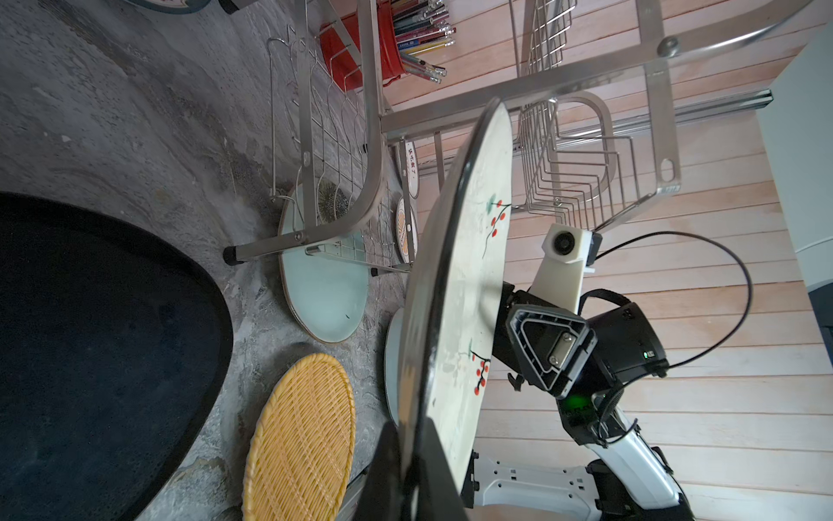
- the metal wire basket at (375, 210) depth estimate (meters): 0.217
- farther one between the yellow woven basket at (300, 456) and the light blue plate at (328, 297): light blue plate
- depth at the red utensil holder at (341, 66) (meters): 0.459
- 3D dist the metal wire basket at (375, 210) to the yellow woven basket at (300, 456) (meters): 0.254
